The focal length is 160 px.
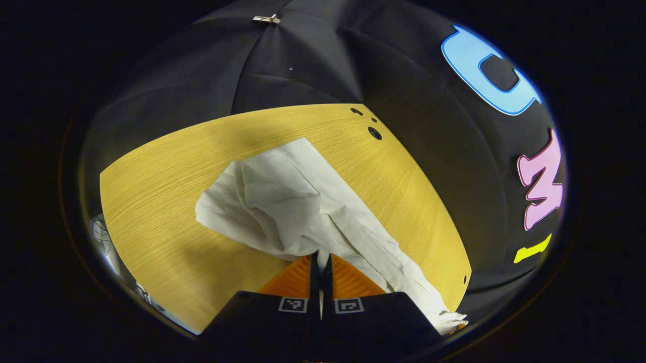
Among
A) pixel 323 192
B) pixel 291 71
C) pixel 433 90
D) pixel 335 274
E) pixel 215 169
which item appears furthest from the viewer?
pixel 291 71

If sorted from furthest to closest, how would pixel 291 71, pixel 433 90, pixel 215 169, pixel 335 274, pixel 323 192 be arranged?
pixel 291 71
pixel 433 90
pixel 323 192
pixel 215 169
pixel 335 274

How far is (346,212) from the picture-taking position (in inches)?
7.87

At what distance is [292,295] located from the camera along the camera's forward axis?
71 mm

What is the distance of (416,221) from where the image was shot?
312 mm

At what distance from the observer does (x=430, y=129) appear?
37.8 cm

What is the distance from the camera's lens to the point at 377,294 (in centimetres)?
7.3

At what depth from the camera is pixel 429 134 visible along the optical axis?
1.284ft

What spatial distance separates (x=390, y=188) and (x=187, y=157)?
35.3cm

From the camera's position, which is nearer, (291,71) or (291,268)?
(291,268)

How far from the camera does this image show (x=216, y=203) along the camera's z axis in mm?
131

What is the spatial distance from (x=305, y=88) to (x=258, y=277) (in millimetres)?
557

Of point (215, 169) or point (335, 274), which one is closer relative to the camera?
point (335, 274)

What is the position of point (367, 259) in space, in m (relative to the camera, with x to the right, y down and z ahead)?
(0.055, 0.104, 0.172)

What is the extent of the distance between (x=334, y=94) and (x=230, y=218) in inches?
20.65

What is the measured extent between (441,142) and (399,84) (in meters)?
0.233

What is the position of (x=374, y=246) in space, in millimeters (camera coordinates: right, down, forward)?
(68, 92, 188)

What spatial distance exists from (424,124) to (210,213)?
540 mm

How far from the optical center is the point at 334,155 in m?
0.275

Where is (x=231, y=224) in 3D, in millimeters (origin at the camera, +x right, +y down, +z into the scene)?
(-84, 41, 128)

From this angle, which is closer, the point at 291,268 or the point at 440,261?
the point at 291,268

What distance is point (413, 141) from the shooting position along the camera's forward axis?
455 mm

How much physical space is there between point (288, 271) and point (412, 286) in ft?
0.713
